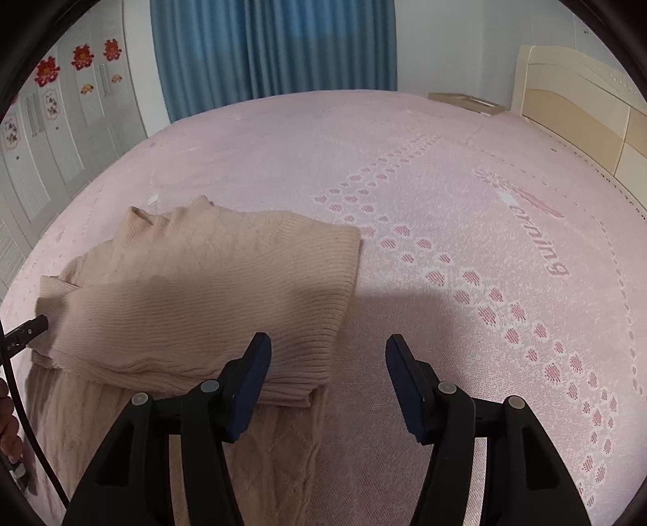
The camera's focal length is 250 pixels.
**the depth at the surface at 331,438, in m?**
0.116

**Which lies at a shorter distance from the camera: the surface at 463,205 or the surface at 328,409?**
surface at 328,409

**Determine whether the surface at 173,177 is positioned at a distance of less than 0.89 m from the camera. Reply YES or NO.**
YES

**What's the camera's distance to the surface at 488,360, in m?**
0.136

